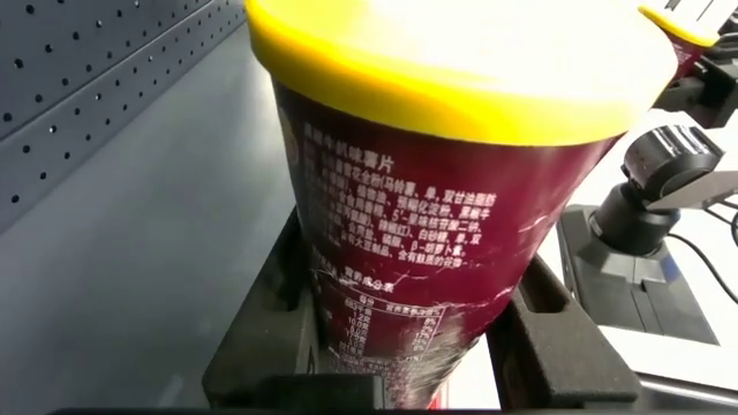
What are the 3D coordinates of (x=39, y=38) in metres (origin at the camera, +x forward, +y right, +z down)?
(0.260, -0.224, -0.122)

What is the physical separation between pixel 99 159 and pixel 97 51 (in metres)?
0.088

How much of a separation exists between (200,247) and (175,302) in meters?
0.043

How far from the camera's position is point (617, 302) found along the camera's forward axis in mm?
454

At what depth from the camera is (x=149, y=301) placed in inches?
9.14

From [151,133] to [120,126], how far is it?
0.028 metres

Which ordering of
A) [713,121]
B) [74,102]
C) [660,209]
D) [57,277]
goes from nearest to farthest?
[57,277] → [74,102] → [713,121] → [660,209]

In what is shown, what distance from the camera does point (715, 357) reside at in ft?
1.369

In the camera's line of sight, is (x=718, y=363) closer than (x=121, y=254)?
No

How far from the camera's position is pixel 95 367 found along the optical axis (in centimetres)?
20.3

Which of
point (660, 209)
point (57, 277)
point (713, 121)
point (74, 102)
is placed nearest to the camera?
point (57, 277)

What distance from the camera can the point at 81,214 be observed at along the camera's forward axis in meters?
0.271

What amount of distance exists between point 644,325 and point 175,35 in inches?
24.24

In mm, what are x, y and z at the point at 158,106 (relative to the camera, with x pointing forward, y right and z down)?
(374, -206, -108)

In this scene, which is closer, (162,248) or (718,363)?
(162,248)

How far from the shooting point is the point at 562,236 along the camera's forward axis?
0.539m

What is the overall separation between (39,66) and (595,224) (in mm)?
607

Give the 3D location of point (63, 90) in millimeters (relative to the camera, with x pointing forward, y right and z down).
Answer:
(284, -227, -94)

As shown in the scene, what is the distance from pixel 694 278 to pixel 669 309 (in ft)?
0.289

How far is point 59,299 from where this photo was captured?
0.744 feet

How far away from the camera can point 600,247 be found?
50.3 cm

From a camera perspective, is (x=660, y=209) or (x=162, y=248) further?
(x=660, y=209)

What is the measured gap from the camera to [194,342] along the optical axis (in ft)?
0.716
